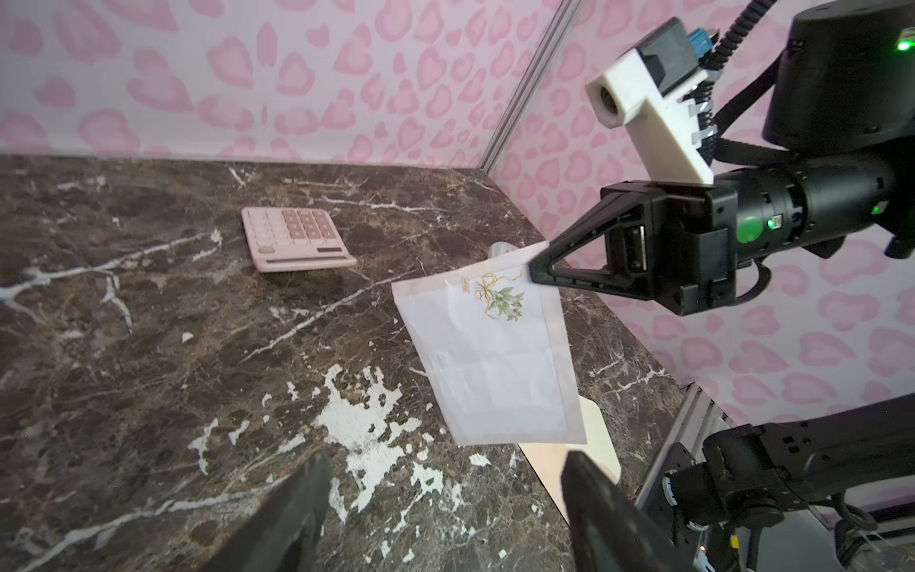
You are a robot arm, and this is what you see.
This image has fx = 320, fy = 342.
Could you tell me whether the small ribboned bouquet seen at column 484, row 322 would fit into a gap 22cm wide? yes
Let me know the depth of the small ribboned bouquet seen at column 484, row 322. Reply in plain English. The small ribboned bouquet seen at column 484, row 322 has a depth from the camera of 9.7in.
